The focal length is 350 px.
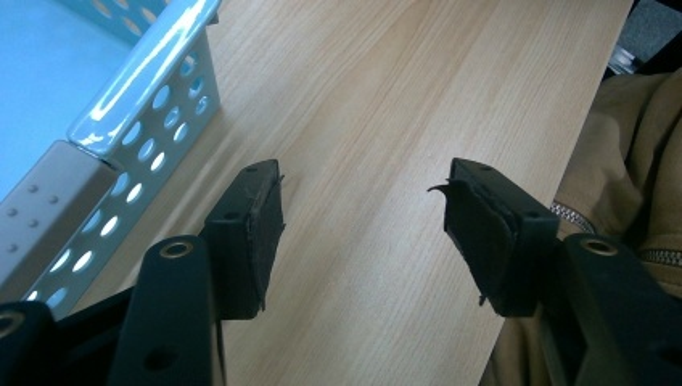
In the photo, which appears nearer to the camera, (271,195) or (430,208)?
(271,195)

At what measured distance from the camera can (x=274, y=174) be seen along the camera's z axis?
10.1 centimetres

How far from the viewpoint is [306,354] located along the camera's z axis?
154 mm

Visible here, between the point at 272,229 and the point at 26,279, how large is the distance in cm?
5.5

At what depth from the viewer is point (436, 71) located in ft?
0.66

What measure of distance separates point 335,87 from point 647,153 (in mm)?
198

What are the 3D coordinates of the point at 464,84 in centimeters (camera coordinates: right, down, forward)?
(7.2, -6.4, 20.3)

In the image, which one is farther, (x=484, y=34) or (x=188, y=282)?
(x=484, y=34)

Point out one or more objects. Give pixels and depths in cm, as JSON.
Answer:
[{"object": "blue basket", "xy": [152, 89], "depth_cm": 8.5}, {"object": "tan sleeve", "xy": [636, 161], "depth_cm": 21.7}]

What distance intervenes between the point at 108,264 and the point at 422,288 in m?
0.14

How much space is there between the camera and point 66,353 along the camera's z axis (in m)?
0.06

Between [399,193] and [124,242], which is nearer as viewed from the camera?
[124,242]

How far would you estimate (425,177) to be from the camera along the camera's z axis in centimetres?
18.5

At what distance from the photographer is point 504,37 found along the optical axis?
8.55 inches

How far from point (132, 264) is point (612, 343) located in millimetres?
162

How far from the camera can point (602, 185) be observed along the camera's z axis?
0.714ft

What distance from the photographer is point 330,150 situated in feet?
0.59

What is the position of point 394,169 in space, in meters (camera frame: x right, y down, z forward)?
(0.028, -0.012, 0.183)
